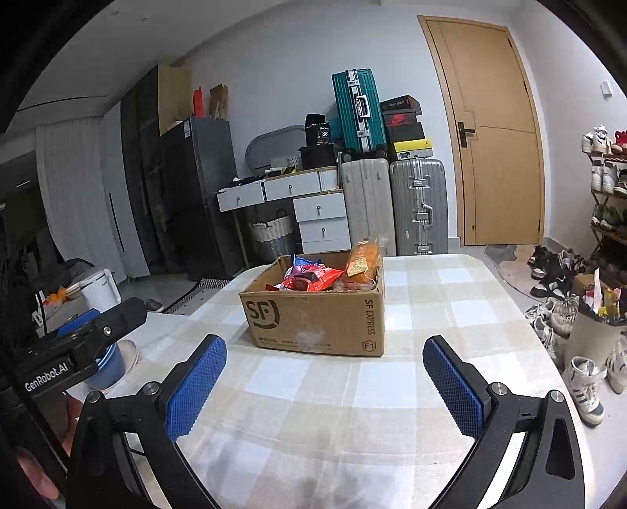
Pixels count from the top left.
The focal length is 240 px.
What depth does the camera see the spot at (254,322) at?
I'd estimate 35 cm.

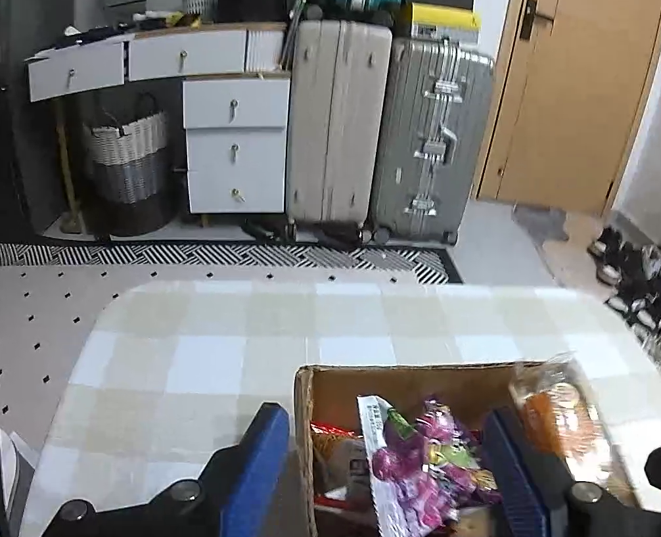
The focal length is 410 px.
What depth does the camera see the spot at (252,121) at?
I'd estimate 127 cm.

